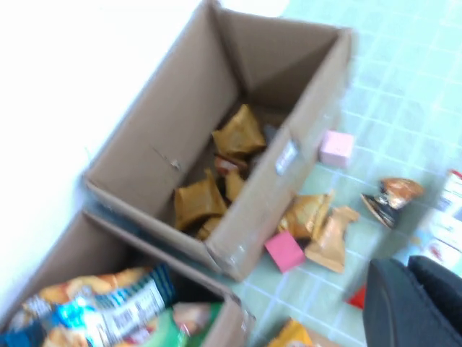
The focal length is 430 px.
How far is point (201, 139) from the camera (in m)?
0.647
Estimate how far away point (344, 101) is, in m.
0.726
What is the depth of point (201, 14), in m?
0.535
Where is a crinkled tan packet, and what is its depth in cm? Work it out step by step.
Pixel: (326, 251)
Edges: (321, 265), (349, 208)
Apparent span = √((349 − 321)² + (265 − 208)²) = 64 px
Physical span ≈ 9.3 cm
Distance from the camera = focal length × physical span ÷ apparent span = 430 × 9.3 ÷ 64 = 62.5 cm
